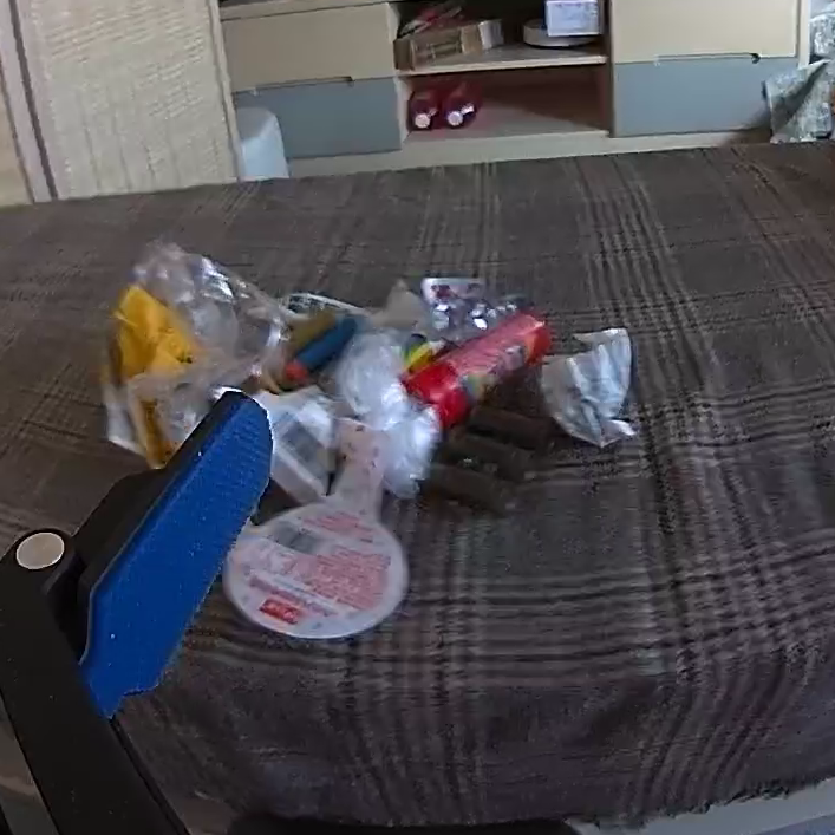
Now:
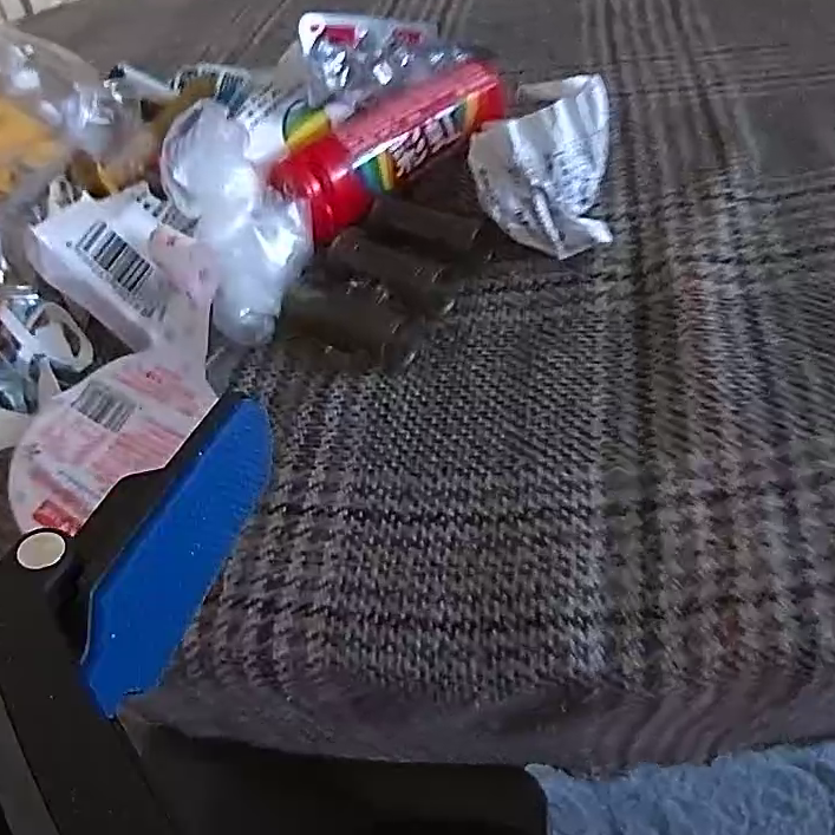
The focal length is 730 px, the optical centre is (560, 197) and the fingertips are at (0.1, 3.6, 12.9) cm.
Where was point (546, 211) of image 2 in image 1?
[592, 415]
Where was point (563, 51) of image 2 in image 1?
[576, 299]
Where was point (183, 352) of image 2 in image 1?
[358, 503]
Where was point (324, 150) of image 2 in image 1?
[442, 372]
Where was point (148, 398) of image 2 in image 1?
[332, 533]
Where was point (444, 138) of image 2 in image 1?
[514, 366]
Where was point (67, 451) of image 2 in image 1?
[275, 567]
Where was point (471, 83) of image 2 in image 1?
[528, 328]
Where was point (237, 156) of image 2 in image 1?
[393, 375]
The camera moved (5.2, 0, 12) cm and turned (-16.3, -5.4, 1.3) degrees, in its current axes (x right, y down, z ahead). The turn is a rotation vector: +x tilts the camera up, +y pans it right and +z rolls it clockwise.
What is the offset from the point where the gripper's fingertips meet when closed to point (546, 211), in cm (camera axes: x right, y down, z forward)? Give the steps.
In image 1: (592, 415)
Lens distortion: small
Without the rotation = (592, 415) rotated by (16.3, 5.4, -1.3) degrees = (662, 200)
Disparity in x = 662 - 546 = 116 px
Pixels from centre = 662 - 560 = 102 px
Depth = (focal length × move right - pixels from centre × move ahead) / disparity = (730 × 5.2 - 102 × 12) / 116 = (3796 - 1224) / 116 = 2572 / 116 = 22.2 cm
Right of the camera = (x - centre x) × depth / focal length = (546 - 560) × 22.2 / 730 = -0.4 cm
Down from the camera = (y - centre y) × depth / focal length = (211 - 197) × 22.2 / 730 = 0.4 cm
Offset = (right, down, depth) - fingertips = (-0.4, 0.4, 22.2) - (0.1, 3.6, 12.9) = (-0.5, -3.2, 9.3) cm
If I closed now, would that point be between the fingertips? no
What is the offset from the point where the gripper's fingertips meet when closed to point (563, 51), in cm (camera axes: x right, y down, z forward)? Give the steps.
In image 1: (576, 299)
Lens distortion: small
Without the rotation = (576, 299) rotated by (16.3, 5.4, -1.3) degrees = (646, 89)
Disparity in x = 646 - 563 = 83 px
Pixels from centre = 646 - 560 = 86 px
Depth = (focal length × move right - pixels from centre × move ahead) / disparity = (730 × 5.2 - 86 × 12) / 83 = (3796 - 1032) / 83 = 2764 / 83 = 33.3 cm
Right of the camera = (x - centre x) × depth / focal length = (563 - 560) × 33.3 / 730 = 0.1 cm
Down from the camera = (y - centre y) × depth / focal length = (51 - 197) × 33.3 / 730 = -6.7 cm
Offset = (right, down, depth) - fingertips = (0.1, -6.7, 33.3) - (0.1, 3.6, 12.9) = (0.0, -10.3, 20.4) cm
If I closed now, would that point be between the fingertips? no
